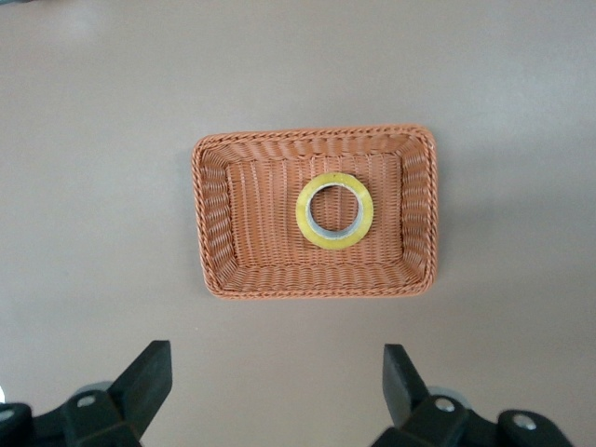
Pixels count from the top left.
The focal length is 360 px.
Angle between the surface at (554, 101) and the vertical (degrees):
90
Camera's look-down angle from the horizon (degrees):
80
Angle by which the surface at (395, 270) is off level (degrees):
63
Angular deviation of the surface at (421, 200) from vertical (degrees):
22
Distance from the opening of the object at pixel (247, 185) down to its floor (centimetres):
6.0
